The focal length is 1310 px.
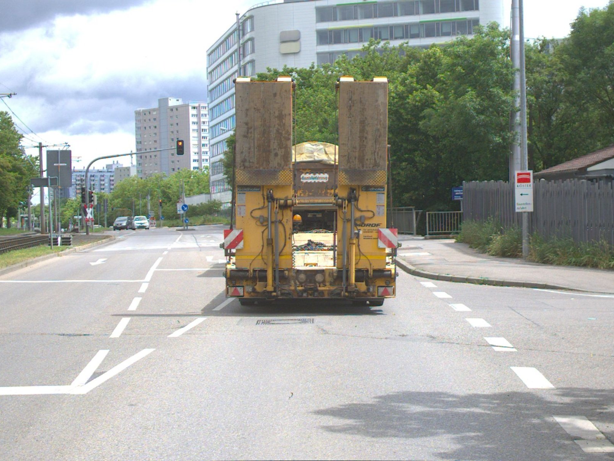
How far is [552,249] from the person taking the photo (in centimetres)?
3084

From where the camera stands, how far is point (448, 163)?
59.4 meters

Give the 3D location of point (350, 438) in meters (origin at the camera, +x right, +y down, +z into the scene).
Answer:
(0.29, 1.38, 8.80)

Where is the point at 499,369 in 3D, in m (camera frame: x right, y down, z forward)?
(1.86, 1.33, 12.68)

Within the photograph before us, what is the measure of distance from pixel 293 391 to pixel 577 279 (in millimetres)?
17083

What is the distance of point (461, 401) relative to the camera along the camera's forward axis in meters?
10.7

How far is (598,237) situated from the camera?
29.8 meters

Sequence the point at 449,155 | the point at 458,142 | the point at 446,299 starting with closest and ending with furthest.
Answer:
the point at 446,299 < the point at 458,142 < the point at 449,155

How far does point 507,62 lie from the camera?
5175cm

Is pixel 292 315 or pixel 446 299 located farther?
pixel 446 299

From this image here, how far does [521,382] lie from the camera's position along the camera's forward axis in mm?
11864

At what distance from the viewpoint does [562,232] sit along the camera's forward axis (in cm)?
3124

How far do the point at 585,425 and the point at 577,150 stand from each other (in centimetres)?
4679

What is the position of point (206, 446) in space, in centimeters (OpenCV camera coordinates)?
(-65, 138, 848)

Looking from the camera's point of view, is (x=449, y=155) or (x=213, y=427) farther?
(x=449, y=155)

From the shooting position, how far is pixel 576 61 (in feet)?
177

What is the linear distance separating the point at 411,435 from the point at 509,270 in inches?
805

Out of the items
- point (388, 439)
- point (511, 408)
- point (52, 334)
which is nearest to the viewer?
point (388, 439)

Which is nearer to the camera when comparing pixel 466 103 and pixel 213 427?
pixel 213 427

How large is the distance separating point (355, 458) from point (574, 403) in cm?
304

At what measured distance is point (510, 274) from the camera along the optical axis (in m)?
28.2

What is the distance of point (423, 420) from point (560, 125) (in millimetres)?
46345

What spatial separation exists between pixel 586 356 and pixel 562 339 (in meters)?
1.95
